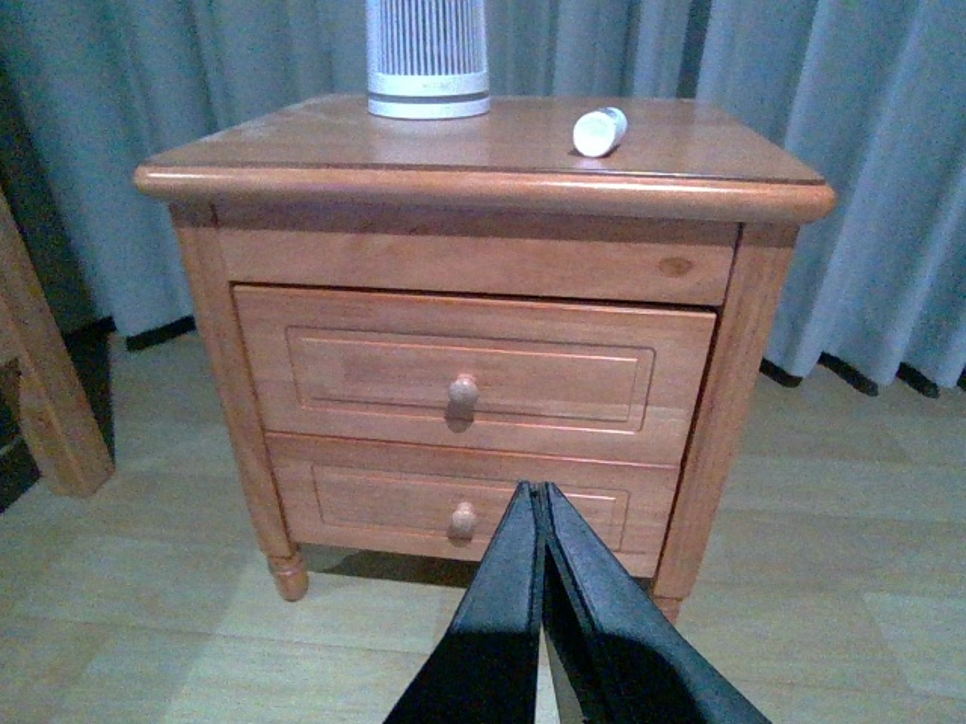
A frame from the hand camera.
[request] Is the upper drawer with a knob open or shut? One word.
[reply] Shut
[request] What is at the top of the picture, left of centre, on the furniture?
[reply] It is a white cylindrical device with vertical slats.
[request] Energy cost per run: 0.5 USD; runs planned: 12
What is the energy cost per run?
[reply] The energy cost per run is 0.5 USD.
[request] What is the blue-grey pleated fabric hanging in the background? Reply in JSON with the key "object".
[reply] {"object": "curtain"}
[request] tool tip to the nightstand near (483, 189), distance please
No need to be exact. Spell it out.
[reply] thirty-three centimetres
